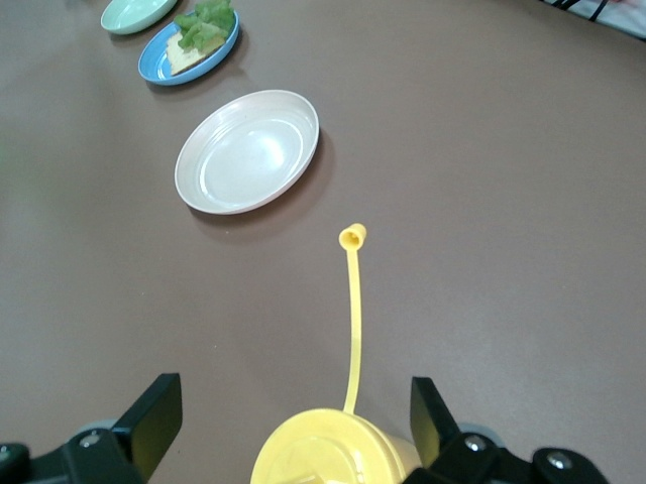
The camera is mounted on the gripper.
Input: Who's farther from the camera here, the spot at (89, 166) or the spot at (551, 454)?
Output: In terms of distance to the camera, between the spot at (89, 166) and the spot at (551, 454) the larger belongs to the spot at (89, 166).
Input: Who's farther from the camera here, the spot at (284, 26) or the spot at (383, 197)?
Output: In terms of distance to the camera, between the spot at (284, 26) and the spot at (383, 197) the larger belongs to the spot at (284, 26).
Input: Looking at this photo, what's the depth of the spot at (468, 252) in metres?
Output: Seen from the camera, the spot at (468, 252) lies at a depth of 0.351m.
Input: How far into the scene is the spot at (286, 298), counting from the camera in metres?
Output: The spot at (286, 298) sits 0.386m from the camera.
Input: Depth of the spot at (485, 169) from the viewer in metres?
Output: From where the picture was taken, the spot at (485, 169) is about 0.389m away.
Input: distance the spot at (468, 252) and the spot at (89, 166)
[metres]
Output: Measured in 3D, the distance from the spot at (468, 252) to the spot at (89, 166) is 0.592m.
